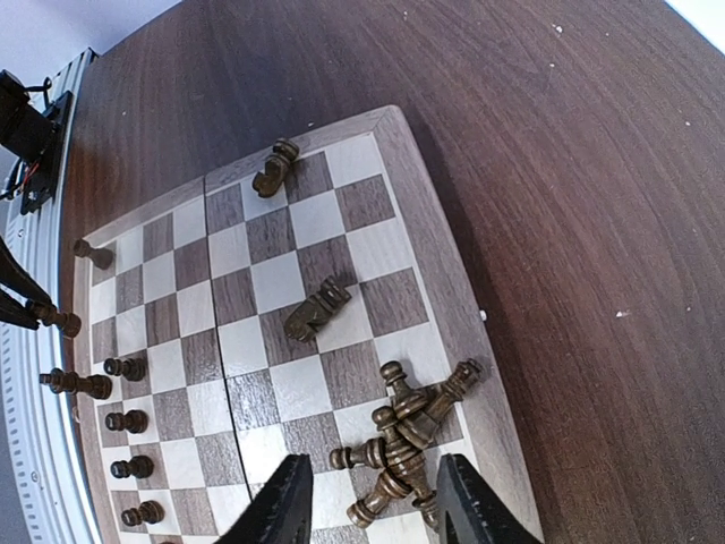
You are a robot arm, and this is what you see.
What is the distance between the camera and the spot at pixel x=326, y=243, in meters? Leave out the unit. Answer: 0.22
Give me the range from the camera to the spot at pixel x=296, y=117. Use meters. Leave out the unit. Answer: 0.28
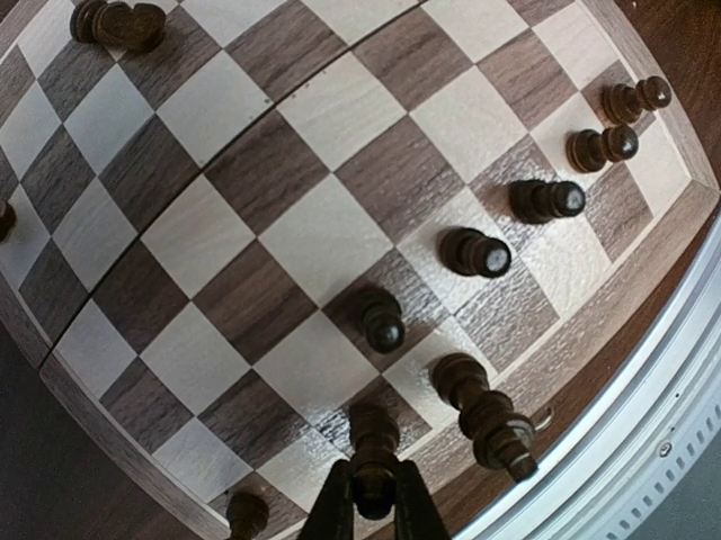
What is the distance between the camera and the spot at pixel x=295, y=59, in meters? Leave out the unit. Answer: 0.11
Give me the range from the camera to the spot at pixel x=464, y=15. Use meters. Leave out the unit. Answer: 0.11
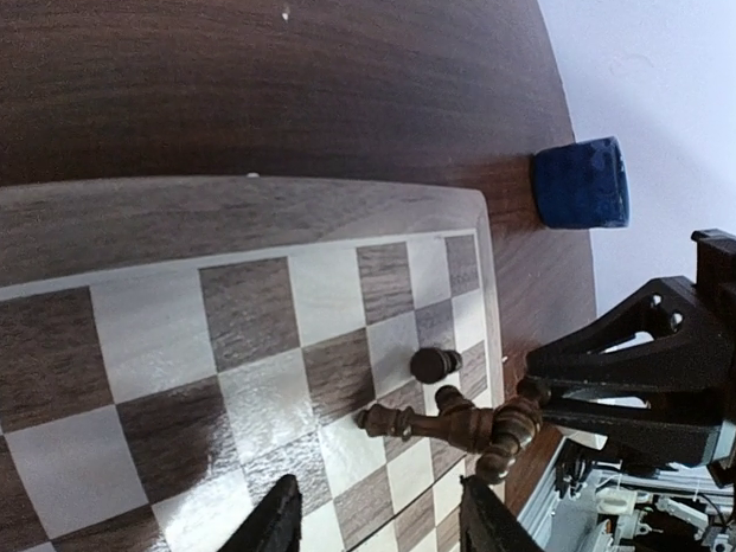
What is the distance between the camera and the spot at pixel x=619, y=323, in meters? Leave out the unit. Answer: 0.15
Give me the range from the camera to the spot at pixel x=531, y=370. Use meters. Leave out the unit. Answer: 0.14
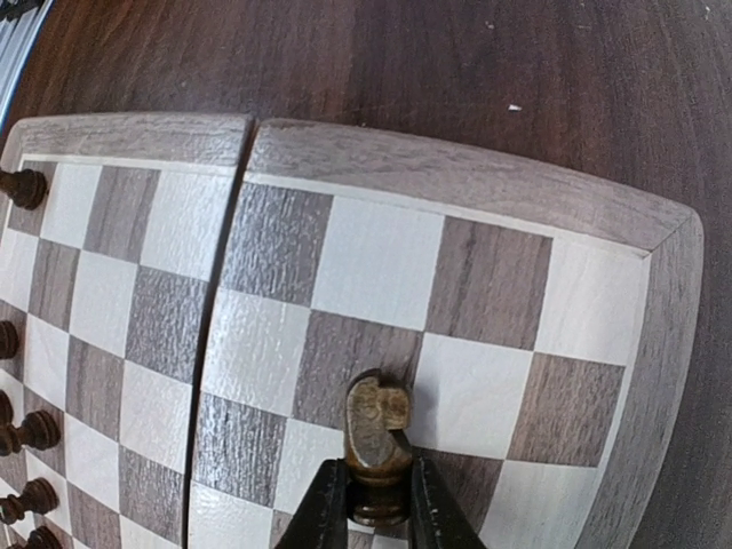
What is the distance between the camera and the spot at pixel x=496, y=360, in meters? Leave out the unit. Answer: 0.09
Give me the range from the camera to the spot at pixel x=454, y=72. Use meters. Leave out the unit. Answer: 0.13
